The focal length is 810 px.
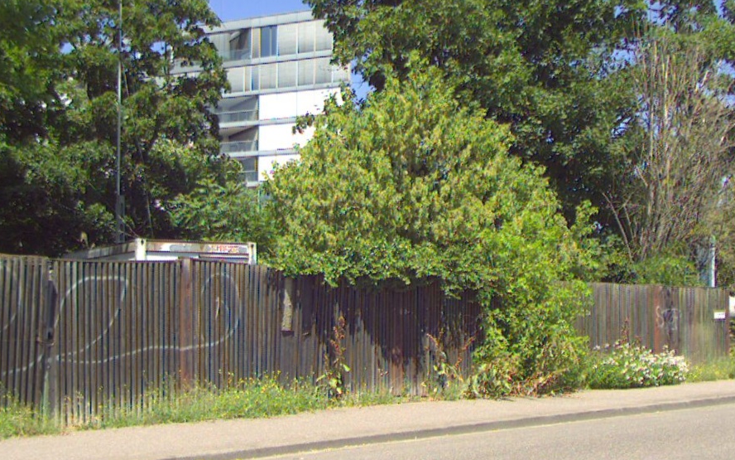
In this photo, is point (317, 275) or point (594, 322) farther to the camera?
point (594, 322)

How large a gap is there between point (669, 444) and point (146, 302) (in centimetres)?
651

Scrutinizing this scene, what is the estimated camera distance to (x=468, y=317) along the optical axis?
14.8 metres

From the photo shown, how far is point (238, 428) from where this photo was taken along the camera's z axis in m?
9.26

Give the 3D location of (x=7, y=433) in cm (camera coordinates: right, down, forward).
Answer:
(-396, 215, 851)

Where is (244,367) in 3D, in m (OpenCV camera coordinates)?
(-1.76, 1.88, 11.45)

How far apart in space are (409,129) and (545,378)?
5684 millimetres

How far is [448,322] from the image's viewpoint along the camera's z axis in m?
14.5

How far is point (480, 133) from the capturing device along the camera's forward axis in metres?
18.4

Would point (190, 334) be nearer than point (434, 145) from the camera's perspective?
Yes

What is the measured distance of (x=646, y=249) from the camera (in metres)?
21.4

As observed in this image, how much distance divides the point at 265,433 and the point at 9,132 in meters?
25.0

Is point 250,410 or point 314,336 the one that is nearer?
point 250,410

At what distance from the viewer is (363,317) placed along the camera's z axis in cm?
1308

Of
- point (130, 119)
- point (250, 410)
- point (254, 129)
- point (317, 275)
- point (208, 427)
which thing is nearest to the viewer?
point (208, 427)

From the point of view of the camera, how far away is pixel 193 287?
10986 mm

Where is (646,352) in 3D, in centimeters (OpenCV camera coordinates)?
(547, 236, 1665)

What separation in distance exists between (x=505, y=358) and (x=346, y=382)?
10.5ft

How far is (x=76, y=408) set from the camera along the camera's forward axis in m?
9.65

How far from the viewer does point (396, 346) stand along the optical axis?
13.7m

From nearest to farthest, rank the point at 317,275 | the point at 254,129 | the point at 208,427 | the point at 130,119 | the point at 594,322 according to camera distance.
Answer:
the point at 208,427
the point at 317,275
the point at 594,322
the point at 130,119
the point at 254,129

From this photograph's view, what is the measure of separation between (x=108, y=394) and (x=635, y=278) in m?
12.6

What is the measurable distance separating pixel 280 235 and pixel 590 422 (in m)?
8.89
